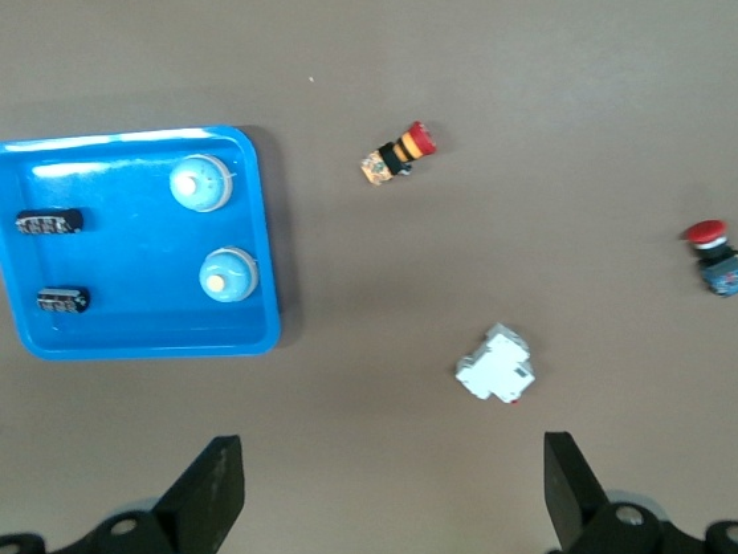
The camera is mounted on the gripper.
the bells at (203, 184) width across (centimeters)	6.2
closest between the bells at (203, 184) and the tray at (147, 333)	bells
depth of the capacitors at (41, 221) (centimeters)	58.0
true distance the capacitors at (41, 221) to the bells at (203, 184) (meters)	0.207
